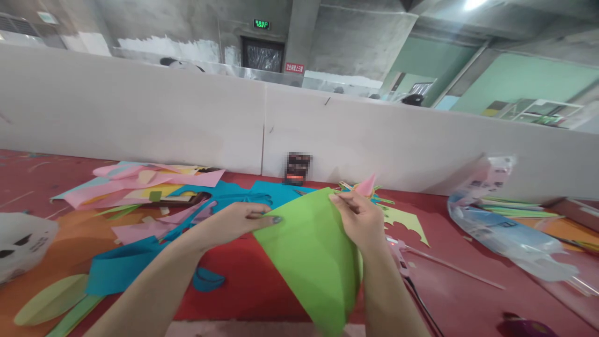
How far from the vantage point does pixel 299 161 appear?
0.543 meters

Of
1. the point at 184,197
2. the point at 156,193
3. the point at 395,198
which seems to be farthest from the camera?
the point at 395,198

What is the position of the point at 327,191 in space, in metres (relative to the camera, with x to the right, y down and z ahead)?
(0.055, 0.049, 0.233)

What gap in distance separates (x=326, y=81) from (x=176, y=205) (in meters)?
2.958

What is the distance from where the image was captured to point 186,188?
44.8cm

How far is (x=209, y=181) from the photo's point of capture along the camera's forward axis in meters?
0.488

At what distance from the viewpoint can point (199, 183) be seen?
0.470 metres

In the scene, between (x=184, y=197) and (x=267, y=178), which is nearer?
(x=184, y=197)

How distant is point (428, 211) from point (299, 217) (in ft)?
2.026

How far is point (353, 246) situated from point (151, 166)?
69.0 centimetres

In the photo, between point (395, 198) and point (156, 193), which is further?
point (395, 198)

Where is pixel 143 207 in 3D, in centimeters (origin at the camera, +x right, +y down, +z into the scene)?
(-41.1, 14.4, 40.6)

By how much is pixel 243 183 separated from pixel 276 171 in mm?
139

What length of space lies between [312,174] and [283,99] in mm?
353

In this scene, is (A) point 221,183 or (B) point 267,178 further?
(B) point 267,178

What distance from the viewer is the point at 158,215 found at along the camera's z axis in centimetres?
38.6

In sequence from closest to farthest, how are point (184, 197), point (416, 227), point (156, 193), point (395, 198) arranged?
point (156, 193), point (184, 197), point (416, 227), point (395, 198)

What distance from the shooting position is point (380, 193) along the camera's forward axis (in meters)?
0.623

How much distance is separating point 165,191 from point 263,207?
1.226 feet

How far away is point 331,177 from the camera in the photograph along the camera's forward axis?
1.982 ft

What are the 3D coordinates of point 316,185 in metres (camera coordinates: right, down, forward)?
(0.106, 0.103, 0.651)

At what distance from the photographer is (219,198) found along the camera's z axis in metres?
0.444

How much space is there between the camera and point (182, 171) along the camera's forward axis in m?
0.526
